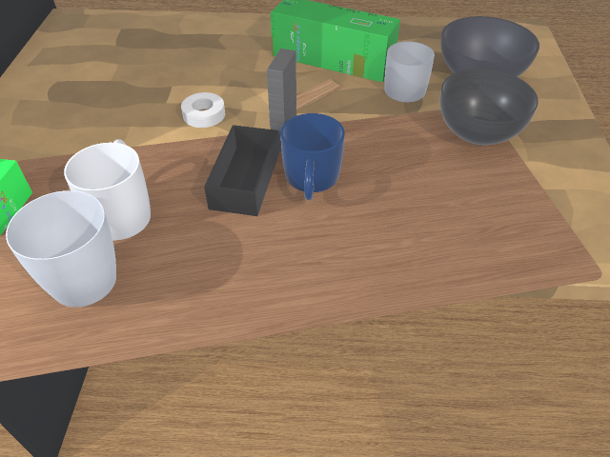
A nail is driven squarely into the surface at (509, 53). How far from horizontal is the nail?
37°

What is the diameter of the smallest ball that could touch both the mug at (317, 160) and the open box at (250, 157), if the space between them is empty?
13 millimeters

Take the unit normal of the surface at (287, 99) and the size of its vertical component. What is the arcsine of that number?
1°

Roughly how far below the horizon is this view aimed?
48°

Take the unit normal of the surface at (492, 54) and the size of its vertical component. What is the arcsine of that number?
44°

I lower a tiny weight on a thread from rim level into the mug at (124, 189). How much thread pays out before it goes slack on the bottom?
79 millimeters

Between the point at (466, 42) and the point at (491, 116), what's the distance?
188 millimeters

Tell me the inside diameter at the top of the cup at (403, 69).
66 millimeters

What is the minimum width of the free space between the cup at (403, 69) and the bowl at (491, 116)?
45 millimeters

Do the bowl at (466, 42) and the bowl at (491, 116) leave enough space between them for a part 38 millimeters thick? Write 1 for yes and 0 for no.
0

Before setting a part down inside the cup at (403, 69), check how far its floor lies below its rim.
62 millimeters

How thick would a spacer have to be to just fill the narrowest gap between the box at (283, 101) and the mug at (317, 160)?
17 millimeters

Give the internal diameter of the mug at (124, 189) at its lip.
79 millimeters

